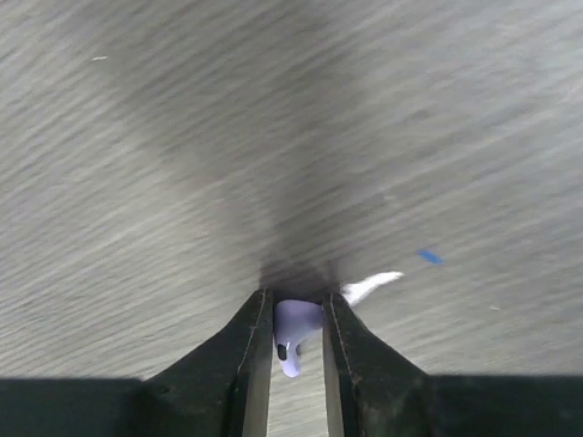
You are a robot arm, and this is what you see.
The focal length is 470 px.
Tell me how far it is between pixel (576, 365) and pixel (155, 234). Report lengths in millimetres. Leave out the unit.
143

What's the z-distance of pixel (576, 365) from the camera (millimetres)? Leave out the unit.
150

From the viewpoint of this shot, is pixel (37, 61) under 300 mm away? Yes or no?
yes

What's the camera depth reading for pixel (155, 234) (millimetres)? Leave out the unit.
142

Range to pixel (257, 362) (millimetres)? Leave out the unit.
87

Pixel (325, 169) and pixel (37, 61): distance (millimetres)? Leave out the unit.
77

For this photo, is pixel (348, 329) or pixel (200, 267) closer to the camera?
pixel (348, 329)

Pixel (325, 169): less than 180 mm from camera? Yes or no?
yes

